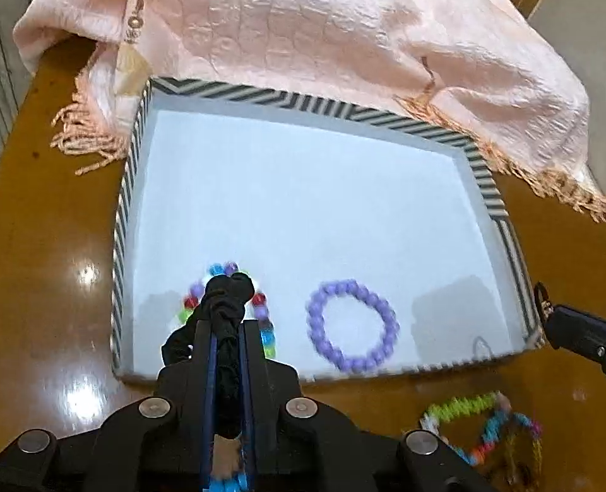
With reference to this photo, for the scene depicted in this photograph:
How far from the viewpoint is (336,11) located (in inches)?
12.37

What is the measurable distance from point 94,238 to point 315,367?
6.83 inches

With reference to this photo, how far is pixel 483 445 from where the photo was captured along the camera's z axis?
258mm

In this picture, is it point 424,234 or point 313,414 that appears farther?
point 424,234

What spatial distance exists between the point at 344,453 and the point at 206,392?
35mm

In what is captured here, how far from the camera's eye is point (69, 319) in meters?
0.207

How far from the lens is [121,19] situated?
0.248 meters

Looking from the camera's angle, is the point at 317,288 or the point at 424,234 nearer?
the point at 317,288

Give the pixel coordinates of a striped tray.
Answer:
[129, 213]

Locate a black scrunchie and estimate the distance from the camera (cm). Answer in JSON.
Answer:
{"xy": [226, 295], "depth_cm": 13.4}

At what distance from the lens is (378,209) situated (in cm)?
32.9

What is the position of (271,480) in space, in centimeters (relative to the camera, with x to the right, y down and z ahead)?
(-0.4, 4.6, 6.6)

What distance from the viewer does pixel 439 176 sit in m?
0.381

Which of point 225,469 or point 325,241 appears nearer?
point 225,469

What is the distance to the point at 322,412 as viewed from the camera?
80mm

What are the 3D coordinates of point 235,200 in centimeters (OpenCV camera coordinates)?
(-5.0, -3.4, 28.4)

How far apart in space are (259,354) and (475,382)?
0.256 metres

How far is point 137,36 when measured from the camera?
24.9 cm

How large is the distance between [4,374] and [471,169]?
1.462ft
